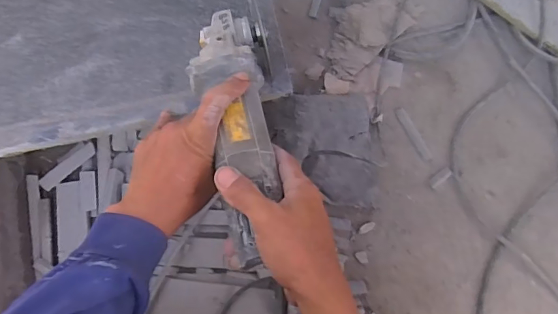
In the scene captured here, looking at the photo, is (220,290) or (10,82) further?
(220,290)

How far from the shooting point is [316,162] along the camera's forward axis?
2.380 ft

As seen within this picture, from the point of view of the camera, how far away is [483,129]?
29.99 inches

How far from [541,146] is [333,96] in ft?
1.192

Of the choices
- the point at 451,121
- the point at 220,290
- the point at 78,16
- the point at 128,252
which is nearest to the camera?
the point at 128,252

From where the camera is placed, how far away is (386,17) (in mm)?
778

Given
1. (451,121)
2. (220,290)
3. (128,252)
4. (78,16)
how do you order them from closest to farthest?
1. (128,252)
2. (78,16)
3. (220,290)
4. (451,121)

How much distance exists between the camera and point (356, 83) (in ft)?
2.493

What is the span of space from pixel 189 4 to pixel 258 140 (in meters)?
0.232

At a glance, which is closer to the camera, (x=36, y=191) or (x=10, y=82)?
(x=10, y=82)

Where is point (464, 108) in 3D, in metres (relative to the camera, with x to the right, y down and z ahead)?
(0.320, -0.085, 0.757)

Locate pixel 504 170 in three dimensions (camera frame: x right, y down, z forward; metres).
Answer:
(0.377, 0.022, 0.735)

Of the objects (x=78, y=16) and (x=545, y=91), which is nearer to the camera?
(x=78, y=16)

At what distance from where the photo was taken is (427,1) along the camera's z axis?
0.799 meters

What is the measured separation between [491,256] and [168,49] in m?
0.582

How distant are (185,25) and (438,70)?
1.533 feet

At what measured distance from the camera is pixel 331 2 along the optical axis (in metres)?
0.790

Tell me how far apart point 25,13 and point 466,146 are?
68.5cm

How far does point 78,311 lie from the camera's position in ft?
1.053

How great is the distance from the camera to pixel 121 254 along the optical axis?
354mm

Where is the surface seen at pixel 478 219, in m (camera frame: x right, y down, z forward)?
(0.324, 0.101, 0.714)

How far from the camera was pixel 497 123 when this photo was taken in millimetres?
771

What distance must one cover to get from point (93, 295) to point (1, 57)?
0.378 meters
